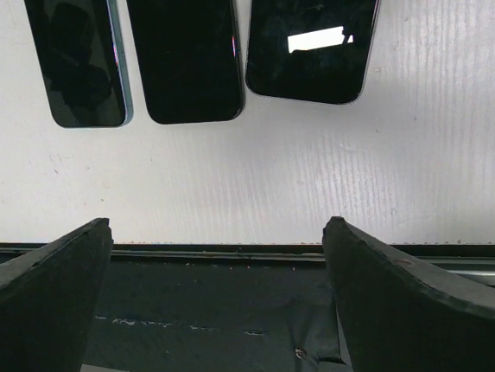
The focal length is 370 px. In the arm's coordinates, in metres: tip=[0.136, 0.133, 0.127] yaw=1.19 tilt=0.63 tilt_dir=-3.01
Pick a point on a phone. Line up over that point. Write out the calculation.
Phone: pixel (314, 3)
Spot straight below the gripper: (277, 151)
Offset right in the image: about 0.018 m
Offset up in the image: about 0.090 m
Image right, in the arm's axes = (cos(yaw), sin(yaw)) = (cos(1.19), sin(1.19)) = (0.372, 0.928)
Image up, in the arm's axes = (-sin(yaw), cos(yaw)) = (-0.928, 0.372)
Move = offset right * image right + offset up * image up = 0.018 * (0.372, 0.928) + 0.090 * (-0.928, 0.372) = (-0.077, 0.050) m
Goal = tip + move = (0.136, 0.133) + (-0.077, 0.050) = (0.059, 0.183) m
Distance to move = sqrt((-0.077)^2 + 0.050^2) = 0.092 m
Lined up before the move (within 0.02 m)? 0.092 >= 0.02, so no
